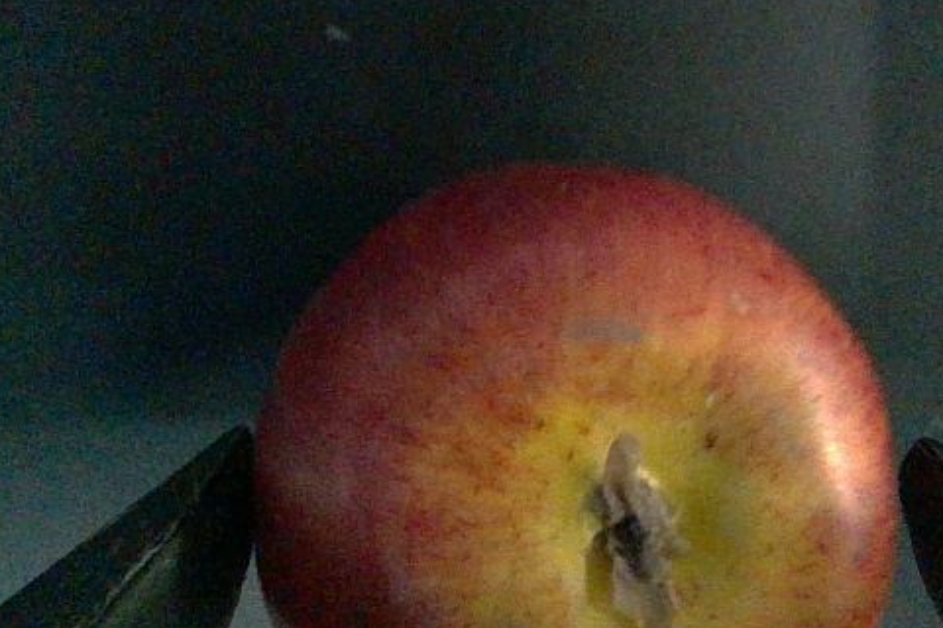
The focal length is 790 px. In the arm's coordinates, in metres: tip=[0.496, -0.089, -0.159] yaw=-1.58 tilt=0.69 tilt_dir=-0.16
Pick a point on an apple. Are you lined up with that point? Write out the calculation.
Apple: at (574, 475)
Spot straight below the gripper: (576, 461)
Gap right in the image: about -0.006 m
Gap up in the image: about 0.001 m
Image right, in the arm's axes = (cos(yaw), sin(yaw)) = (cos(-1.58), sin(-1.58)) = (-0.009, -1.000)
Image up, in the arm's axes = (-sin(yaw), cos(yaw)) = (1.000, -0.009)
Move = gap right * image right + gap up * image up = -0.006 * (-0.009, -1.000) + 0.001 * (1.000, -0.009) = (0.001, 0.006) m
Goal = tip + move = (0.496, -0.089) + (0.001, 0.006) = (0.497, -0.083) m
Length of the move = sqrt(0.001^2 + 0.006^2) = 0.006 m
Lined up (within 0.02 m)? 0.006 < 0.02, so yes
